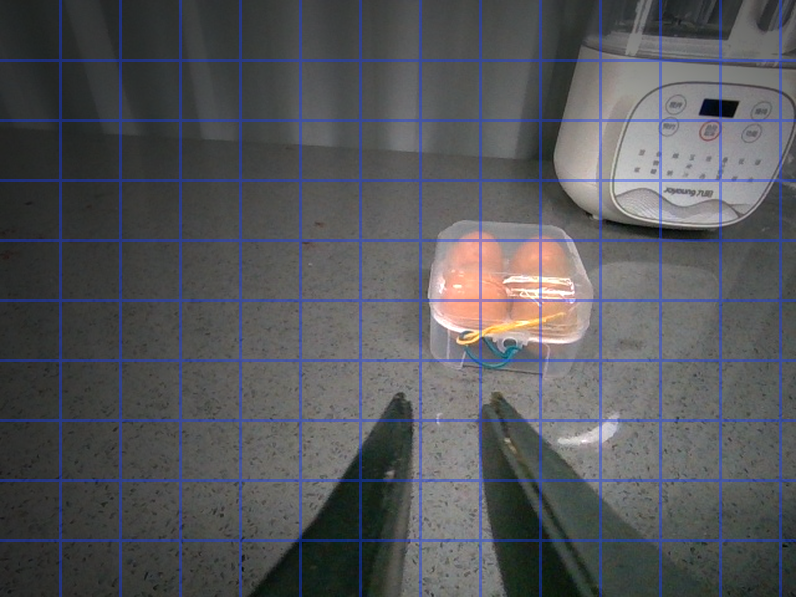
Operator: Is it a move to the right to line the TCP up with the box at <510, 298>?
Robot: Yes.
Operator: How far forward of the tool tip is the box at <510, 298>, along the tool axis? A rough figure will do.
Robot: 189 mm.
